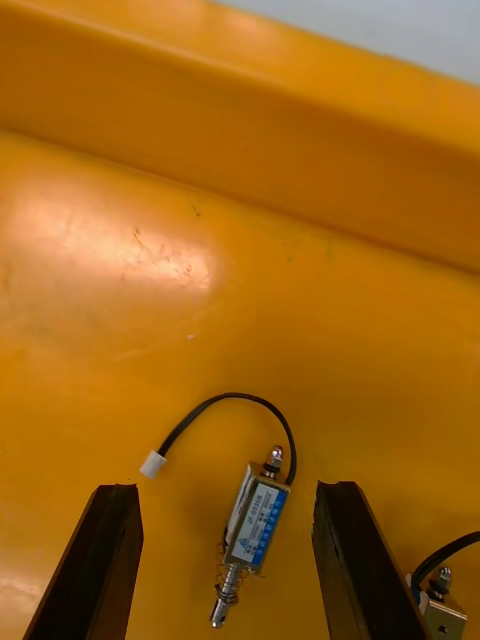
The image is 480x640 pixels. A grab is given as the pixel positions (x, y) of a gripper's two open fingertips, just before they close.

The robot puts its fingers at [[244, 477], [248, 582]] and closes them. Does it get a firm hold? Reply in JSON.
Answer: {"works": false, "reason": "too_narrow"}

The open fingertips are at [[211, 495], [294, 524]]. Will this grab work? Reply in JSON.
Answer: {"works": true}

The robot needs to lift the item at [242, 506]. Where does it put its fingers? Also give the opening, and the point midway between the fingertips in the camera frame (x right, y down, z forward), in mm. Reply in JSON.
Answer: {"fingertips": [[197, 512], [294, 546]], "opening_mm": 36, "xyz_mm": [6, 78, 138]}

